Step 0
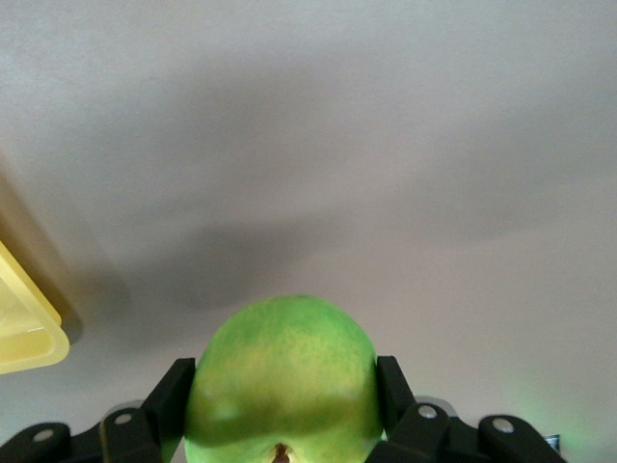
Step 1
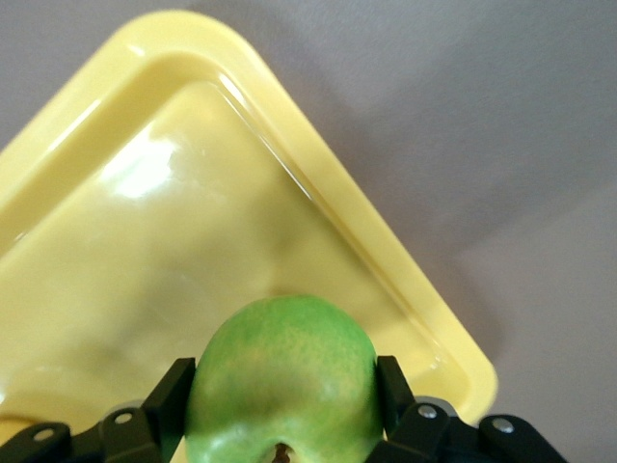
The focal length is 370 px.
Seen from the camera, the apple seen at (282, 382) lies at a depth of 0.126 metres.
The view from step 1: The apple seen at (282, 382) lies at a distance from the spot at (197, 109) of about 0.121 metres.
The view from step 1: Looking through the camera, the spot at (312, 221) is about 0.189 metres away.
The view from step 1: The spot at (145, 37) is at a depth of 0.131 metres.
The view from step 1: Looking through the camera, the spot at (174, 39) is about 0.133 metres away.
